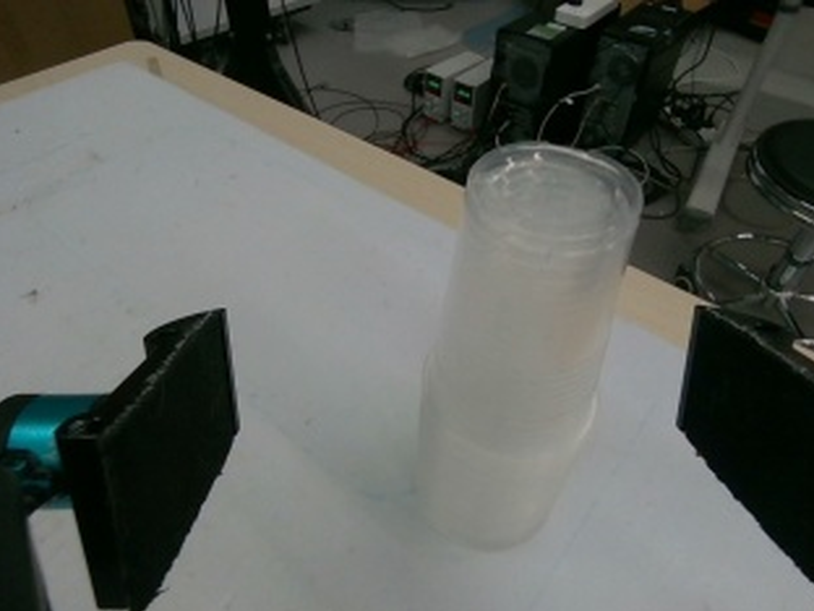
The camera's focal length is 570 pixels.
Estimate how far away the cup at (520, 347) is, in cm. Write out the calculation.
Actual span ~ 5.6 cm
Edge pixels: (440, 329), (601, 365)
Span in the image = sqrt((601 - 440)**2 + (365 - 329)**2) = 165 px
Depth = focal length * actual span / span in the image = 570 * 5.6 / 165 = 19.3 cm
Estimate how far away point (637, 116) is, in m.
1.649
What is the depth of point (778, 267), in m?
1.126
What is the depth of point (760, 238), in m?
1.277
